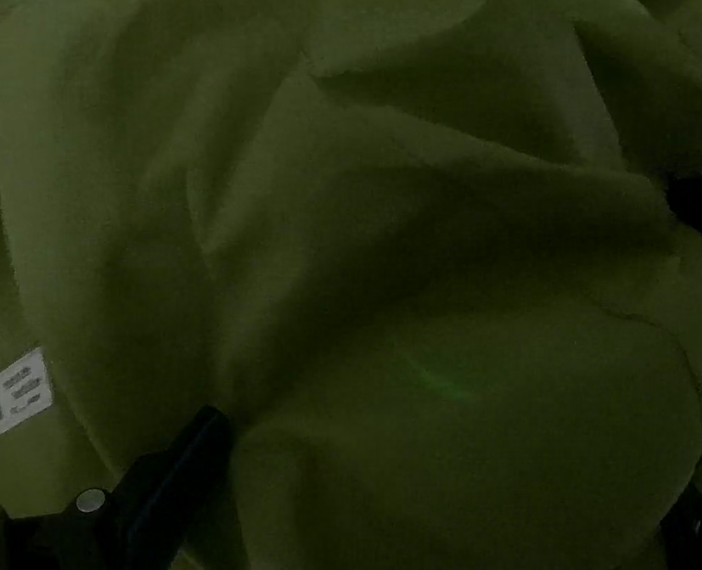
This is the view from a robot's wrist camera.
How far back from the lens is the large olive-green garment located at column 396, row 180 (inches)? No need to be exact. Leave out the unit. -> 4
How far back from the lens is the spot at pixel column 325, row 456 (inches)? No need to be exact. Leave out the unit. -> 3
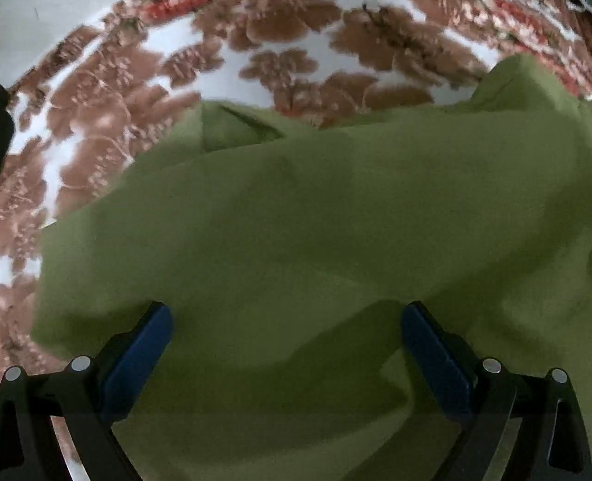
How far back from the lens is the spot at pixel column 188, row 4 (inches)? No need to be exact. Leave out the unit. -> 12
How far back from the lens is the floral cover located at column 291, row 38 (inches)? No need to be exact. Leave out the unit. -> 11
